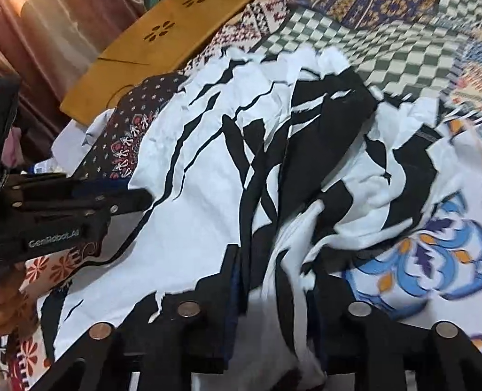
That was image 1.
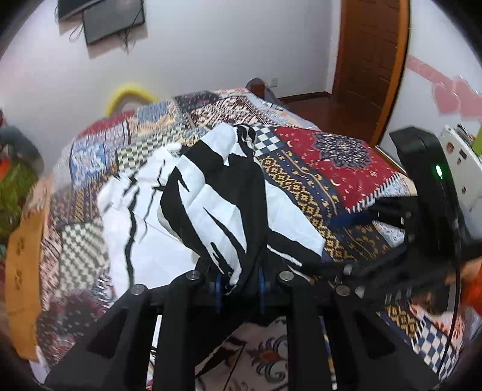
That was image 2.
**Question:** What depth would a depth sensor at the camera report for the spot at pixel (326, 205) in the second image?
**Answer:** 0.231 m.

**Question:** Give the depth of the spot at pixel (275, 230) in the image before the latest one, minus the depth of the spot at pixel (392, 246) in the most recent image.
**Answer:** -0.077 m.

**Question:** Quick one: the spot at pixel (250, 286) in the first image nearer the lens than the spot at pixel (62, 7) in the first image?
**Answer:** Yes.

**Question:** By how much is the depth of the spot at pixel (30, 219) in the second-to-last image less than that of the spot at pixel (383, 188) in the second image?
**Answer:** 0.101 m.

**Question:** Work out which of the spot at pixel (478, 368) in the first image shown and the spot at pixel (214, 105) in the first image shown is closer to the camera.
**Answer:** The spot at pixel (478, 368) in the first image shown.

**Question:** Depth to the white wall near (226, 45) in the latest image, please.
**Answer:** 1.074 m.

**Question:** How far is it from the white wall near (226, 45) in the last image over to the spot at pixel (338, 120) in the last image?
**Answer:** 1.289 m.

